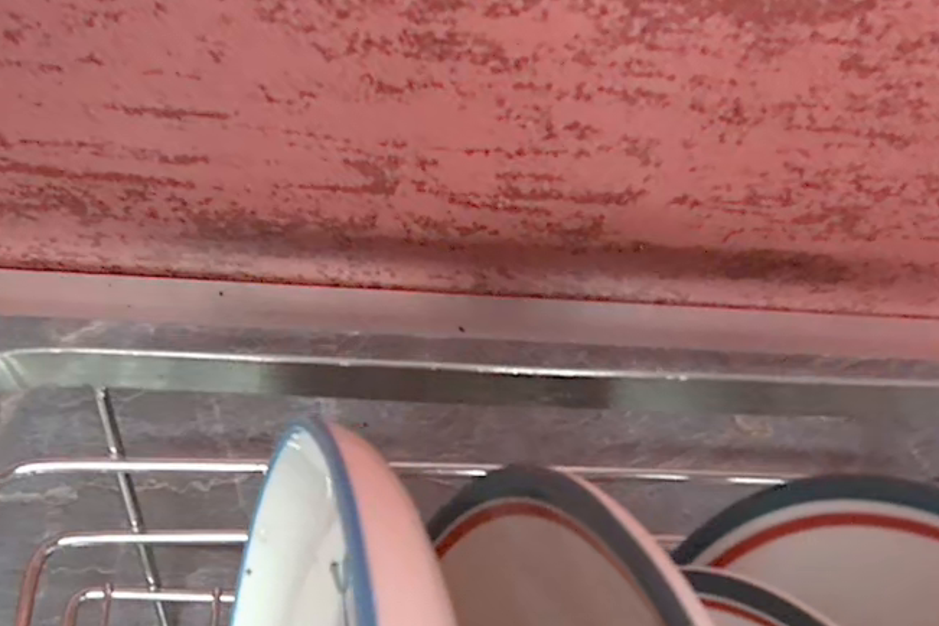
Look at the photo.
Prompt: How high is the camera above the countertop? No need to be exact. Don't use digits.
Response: Twenty-nine centimetres.

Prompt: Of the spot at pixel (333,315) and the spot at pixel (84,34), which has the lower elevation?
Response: The spot at pixel (333,315).

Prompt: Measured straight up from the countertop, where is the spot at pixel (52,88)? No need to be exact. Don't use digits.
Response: Seven centimetres.

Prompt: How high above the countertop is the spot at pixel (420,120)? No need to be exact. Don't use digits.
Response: Seven centimetres.

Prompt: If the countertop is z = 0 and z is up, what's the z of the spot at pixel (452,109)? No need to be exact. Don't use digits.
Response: Seven centimetres.

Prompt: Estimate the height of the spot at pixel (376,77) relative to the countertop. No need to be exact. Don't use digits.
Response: Nine centimetres.

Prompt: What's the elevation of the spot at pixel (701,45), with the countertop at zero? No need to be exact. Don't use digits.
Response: Eleven centimetres.

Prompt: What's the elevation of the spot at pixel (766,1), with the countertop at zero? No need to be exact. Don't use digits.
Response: Twelve centimetres.

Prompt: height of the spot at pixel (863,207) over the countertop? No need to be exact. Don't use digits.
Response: Five centimetres.

